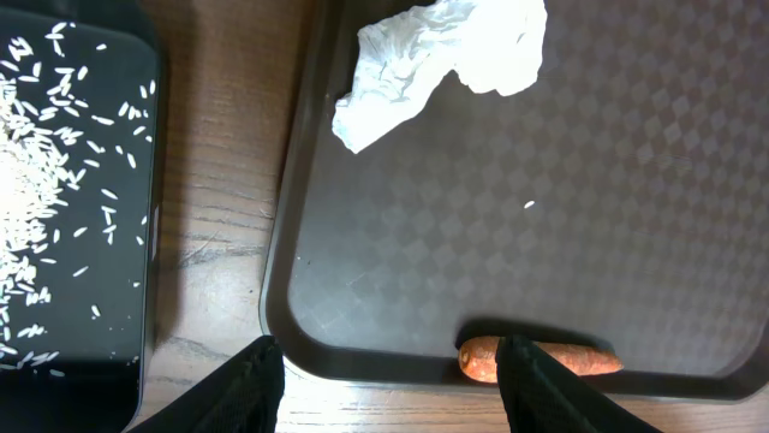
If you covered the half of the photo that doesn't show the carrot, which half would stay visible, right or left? Right.
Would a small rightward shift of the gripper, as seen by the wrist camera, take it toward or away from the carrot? Toward.
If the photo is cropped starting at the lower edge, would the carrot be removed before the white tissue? Yes.
